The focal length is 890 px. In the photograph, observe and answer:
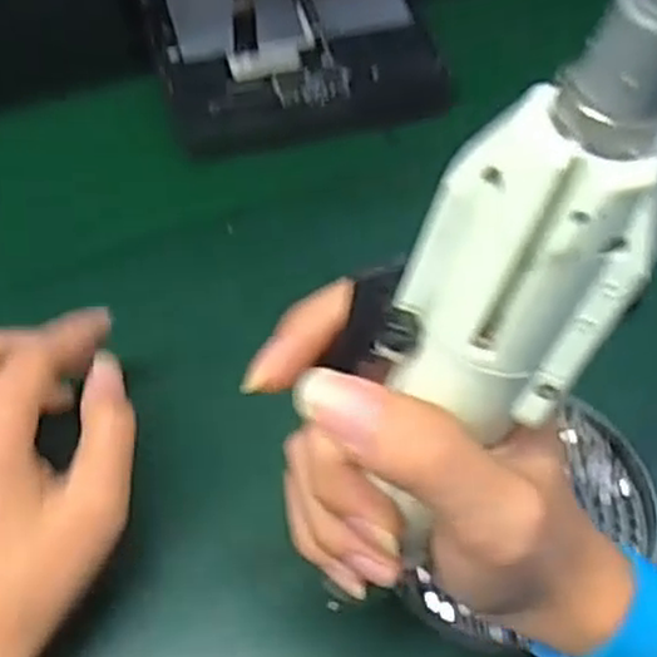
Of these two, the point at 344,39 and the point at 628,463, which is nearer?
the point at 628,463

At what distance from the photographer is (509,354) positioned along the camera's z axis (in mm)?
196

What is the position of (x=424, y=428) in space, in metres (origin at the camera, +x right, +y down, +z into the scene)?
(0.021, 0.023, 0.202)

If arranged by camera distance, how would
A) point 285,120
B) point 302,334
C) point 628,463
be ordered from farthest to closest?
point 285,120, point 628,463, point 302,334

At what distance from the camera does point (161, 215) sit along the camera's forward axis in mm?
451

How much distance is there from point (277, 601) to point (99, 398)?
11.3cm

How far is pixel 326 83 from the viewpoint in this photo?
1.619 feet

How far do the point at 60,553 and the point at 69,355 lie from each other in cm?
7.7

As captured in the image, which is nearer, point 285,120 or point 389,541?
point 389,541

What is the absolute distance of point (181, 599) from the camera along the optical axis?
355mm

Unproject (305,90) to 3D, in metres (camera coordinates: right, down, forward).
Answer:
(-0.014, -0.124, 0.491)

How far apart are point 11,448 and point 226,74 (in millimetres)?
269

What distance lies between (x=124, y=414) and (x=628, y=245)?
0.665 ft

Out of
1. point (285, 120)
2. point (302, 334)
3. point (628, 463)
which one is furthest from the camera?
point (285, 120)

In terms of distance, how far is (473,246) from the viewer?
0.611 feet

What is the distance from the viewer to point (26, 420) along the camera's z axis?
30.1 cm

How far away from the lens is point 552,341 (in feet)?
0.636

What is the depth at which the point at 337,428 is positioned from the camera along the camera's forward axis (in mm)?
203

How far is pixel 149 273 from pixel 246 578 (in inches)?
6.05

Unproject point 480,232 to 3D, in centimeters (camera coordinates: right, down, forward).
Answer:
(3.0, -1.8, 18.4)

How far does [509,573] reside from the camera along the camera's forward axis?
219 millimetres

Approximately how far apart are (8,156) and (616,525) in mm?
347
